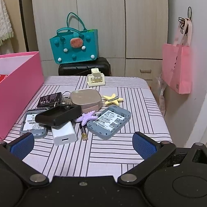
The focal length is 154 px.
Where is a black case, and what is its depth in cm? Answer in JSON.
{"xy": [58, 115], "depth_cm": 31.4}
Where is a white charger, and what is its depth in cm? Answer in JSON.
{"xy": [63, 133], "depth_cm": 27.7}
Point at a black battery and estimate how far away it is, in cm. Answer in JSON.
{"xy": [49, 99], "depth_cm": 39.8}
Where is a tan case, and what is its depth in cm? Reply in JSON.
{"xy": [86, 98], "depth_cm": 37.0}
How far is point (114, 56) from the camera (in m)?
1.17
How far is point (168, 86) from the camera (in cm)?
108.2
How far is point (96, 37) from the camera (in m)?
1.03
